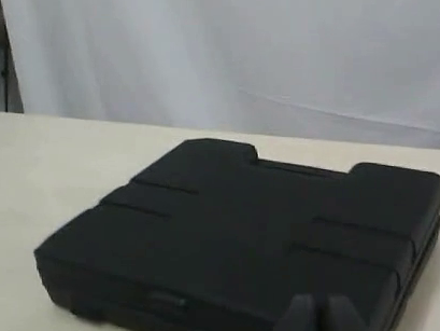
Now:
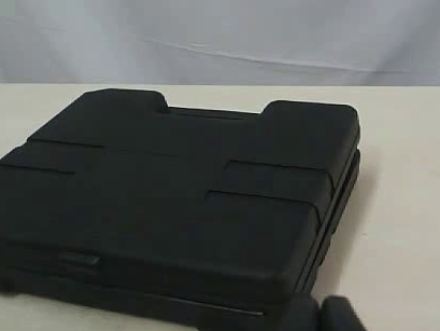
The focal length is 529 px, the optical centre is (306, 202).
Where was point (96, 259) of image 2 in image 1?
[183, 300]
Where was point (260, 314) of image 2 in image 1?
out of view
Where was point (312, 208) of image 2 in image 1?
[393, 273]
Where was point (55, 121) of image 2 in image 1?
[156, 163]
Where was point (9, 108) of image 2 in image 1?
[112, 145]
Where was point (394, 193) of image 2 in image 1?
out of view
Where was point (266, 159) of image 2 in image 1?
[349, 218]
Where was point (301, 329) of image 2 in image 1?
on the gripper
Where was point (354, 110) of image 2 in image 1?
out of view
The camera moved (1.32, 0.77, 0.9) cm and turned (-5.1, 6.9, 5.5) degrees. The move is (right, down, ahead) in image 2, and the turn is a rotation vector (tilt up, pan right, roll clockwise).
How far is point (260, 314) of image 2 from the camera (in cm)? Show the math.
In image 1: out of view, so can't triangulate
Estimated depth ≈ 31.6 cm
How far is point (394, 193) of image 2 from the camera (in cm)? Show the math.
In image 1: out of view, so can't triangulate
Estimated depth ≈ 45.9 cm
